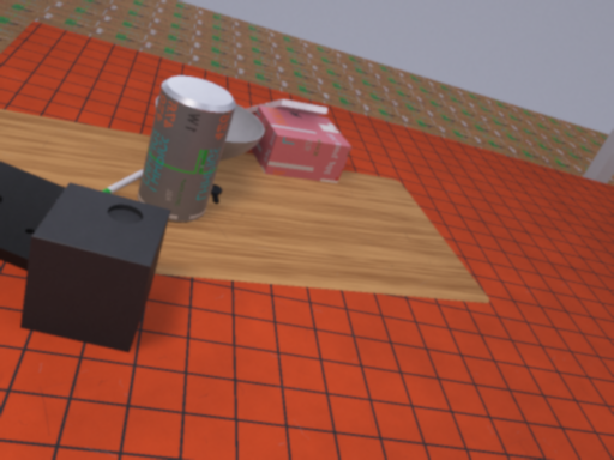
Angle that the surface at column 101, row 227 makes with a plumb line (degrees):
90 deg
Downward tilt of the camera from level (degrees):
29 deg
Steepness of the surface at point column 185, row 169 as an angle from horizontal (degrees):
90 deg
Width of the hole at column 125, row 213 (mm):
24 millimeters
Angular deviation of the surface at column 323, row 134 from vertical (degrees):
90 deg
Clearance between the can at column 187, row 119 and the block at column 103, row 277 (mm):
99 millimeters
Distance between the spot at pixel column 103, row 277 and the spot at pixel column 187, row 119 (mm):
179 millimeters
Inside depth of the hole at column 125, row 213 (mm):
4 millimeters
